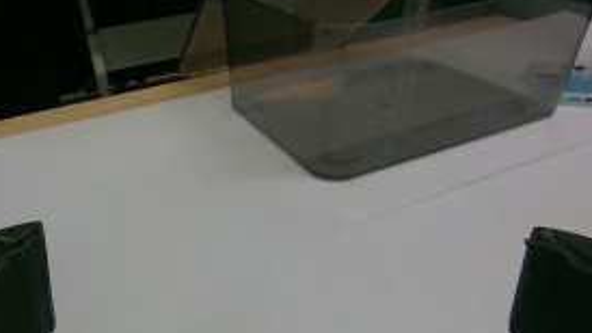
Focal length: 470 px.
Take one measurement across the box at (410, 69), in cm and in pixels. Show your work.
Real size ≈ 25.2 cm
Endpoints: (233, 76), (572, 64)
Size in the image = sqrt((572 - 233)^2 + (76 - 64)^2) = 339 px
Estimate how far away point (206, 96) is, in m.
0.444
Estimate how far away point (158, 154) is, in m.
0.358
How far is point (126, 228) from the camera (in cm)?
28.5
